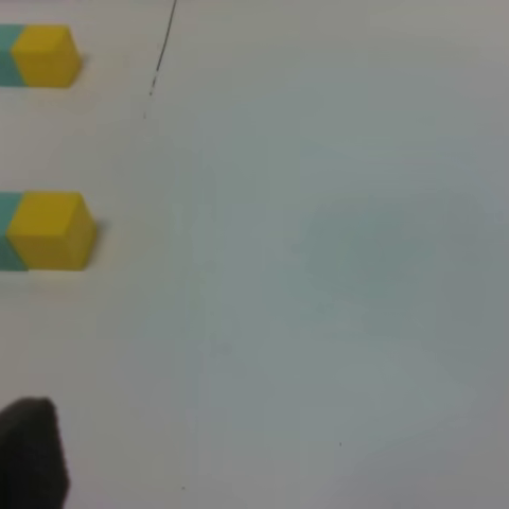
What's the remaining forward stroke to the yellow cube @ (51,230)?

Approx. 30.4 cm.

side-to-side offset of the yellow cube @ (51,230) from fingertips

About 16.7 cm to the left.

